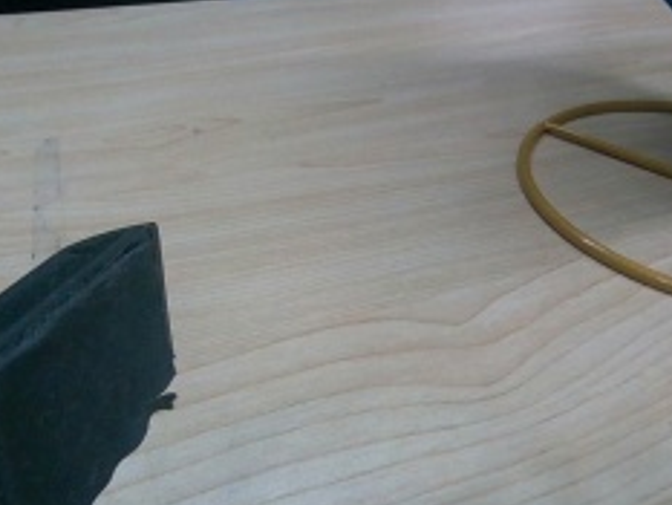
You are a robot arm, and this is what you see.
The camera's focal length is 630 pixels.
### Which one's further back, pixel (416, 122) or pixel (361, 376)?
Pixel (416, 122) sits farther back.

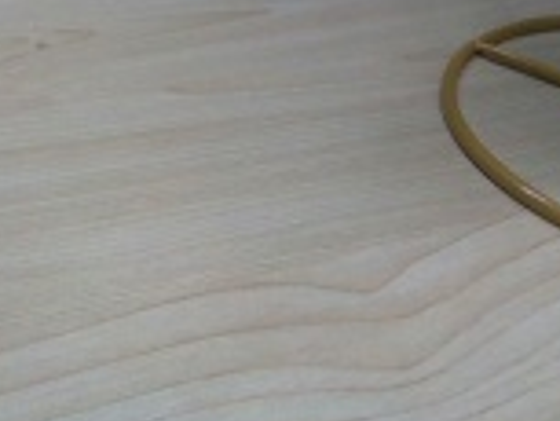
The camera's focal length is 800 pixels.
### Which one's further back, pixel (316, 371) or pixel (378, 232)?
Pixel (378, 232) sits farther back.

